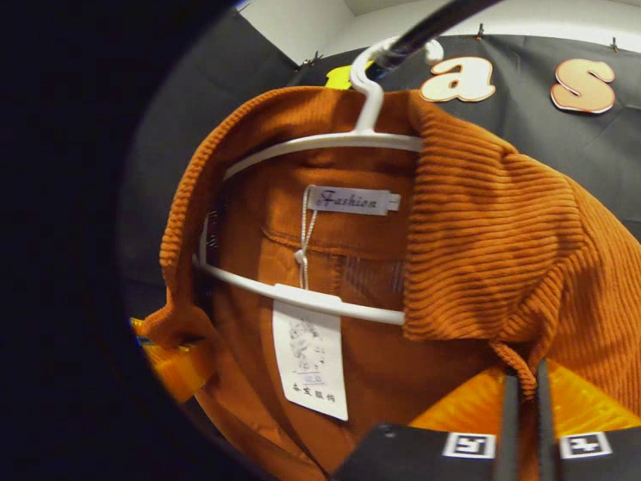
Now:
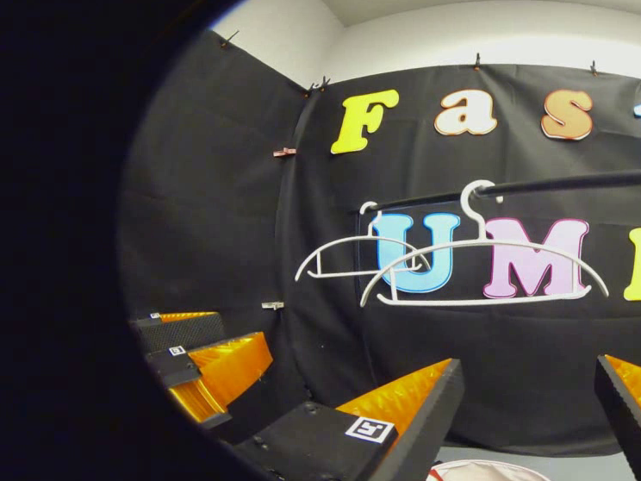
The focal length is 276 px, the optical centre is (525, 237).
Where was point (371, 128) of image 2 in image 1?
hidden
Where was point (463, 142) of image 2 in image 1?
[452, 109]
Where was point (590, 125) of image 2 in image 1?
[612, 98]
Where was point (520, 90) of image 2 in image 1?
[527, 58]
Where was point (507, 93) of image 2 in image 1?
[511, 61]
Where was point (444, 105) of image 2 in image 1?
[434, 72]
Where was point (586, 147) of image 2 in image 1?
[607, 123]
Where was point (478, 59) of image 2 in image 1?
[481, 29]
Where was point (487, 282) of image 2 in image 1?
hidden
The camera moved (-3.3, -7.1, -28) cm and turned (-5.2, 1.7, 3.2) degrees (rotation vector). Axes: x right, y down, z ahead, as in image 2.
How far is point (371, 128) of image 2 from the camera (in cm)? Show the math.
Match in image 1: hidden, so can't triangulate
Depth by eye ~ 87.3 cm
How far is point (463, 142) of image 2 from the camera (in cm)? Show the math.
Match in image 1: (452, 109)
Lens distortion: too large to triangulate
Depth by eye ~ 91.9 cm
